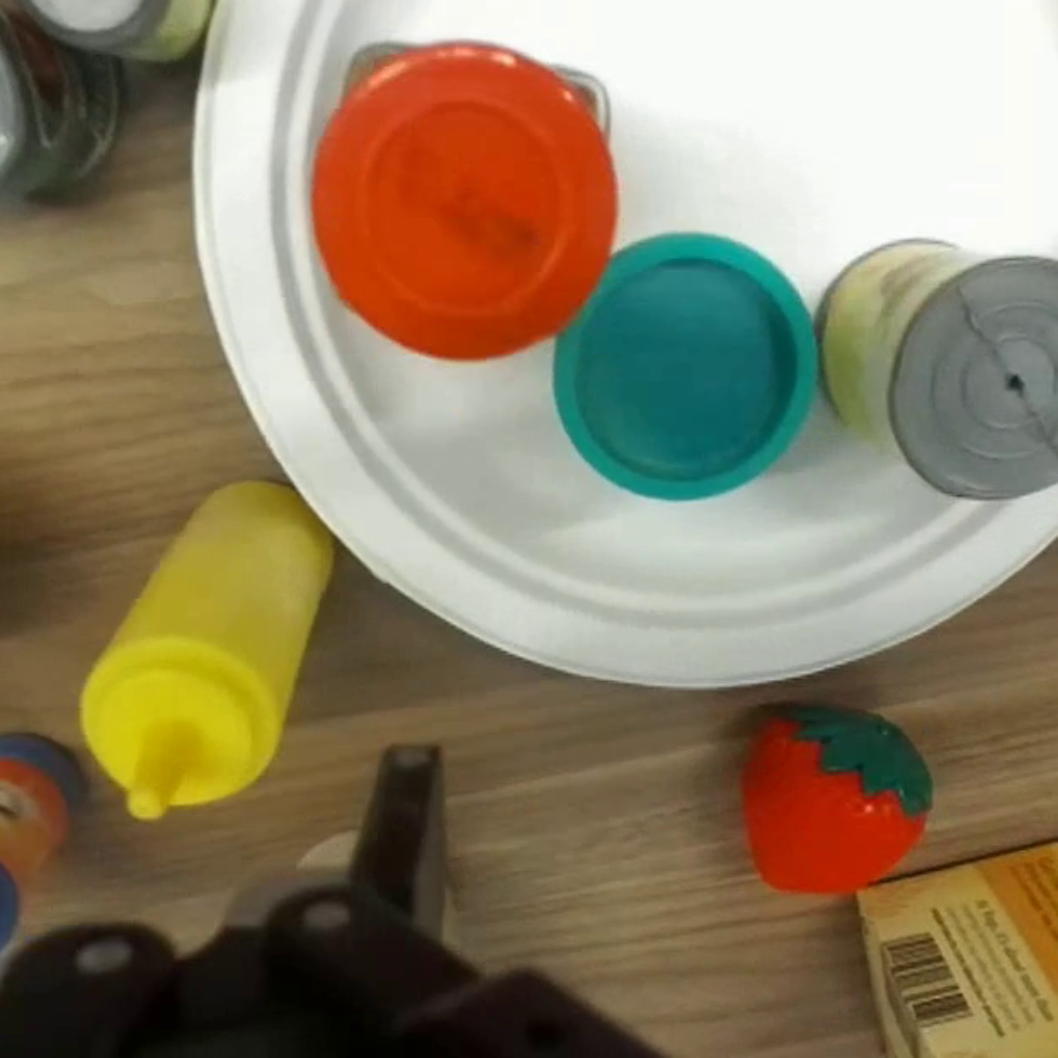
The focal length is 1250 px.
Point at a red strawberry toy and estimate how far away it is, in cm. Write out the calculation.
Pixel: (832, 808)
Edge pixels: (740, 799), (932, 799)
Span in pixels = 932 − 740 = 192 px
Physical span ≈ 4.5 cm
Depth = focal length × physical span ÷ span in pixels = 1250 × 4.5 ÷ 192 = 29.3 cm
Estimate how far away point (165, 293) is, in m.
0.28
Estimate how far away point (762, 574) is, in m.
0.30
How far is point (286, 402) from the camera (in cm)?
27.3
